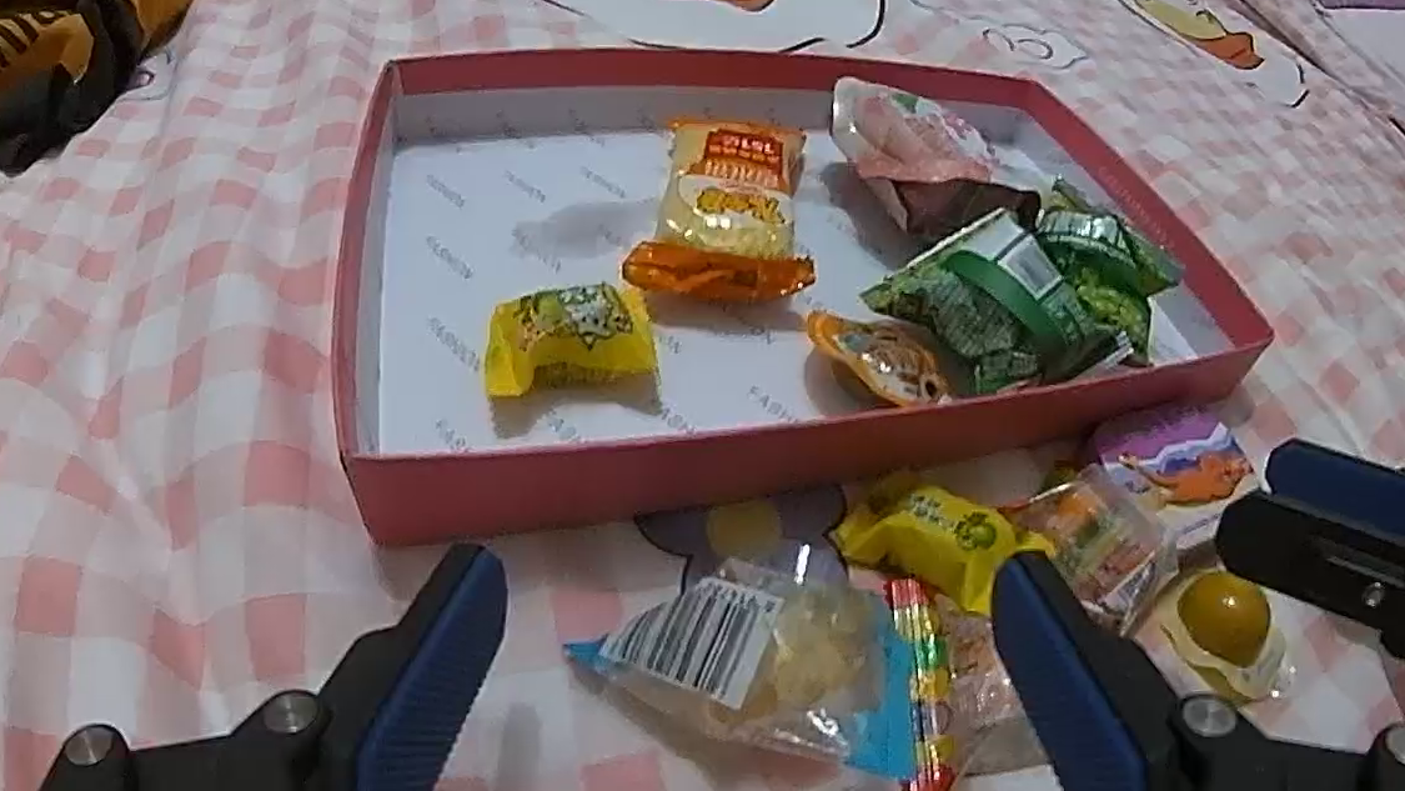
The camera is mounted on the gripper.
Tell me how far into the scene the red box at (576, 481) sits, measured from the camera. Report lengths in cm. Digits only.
14.9

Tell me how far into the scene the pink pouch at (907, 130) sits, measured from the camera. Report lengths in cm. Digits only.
24.2

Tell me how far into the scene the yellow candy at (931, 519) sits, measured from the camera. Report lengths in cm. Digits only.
16.5

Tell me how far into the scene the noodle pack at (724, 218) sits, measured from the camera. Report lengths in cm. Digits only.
21.3

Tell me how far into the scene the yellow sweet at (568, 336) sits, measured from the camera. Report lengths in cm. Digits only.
17.9

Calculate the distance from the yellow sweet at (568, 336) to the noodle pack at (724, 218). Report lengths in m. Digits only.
0.061

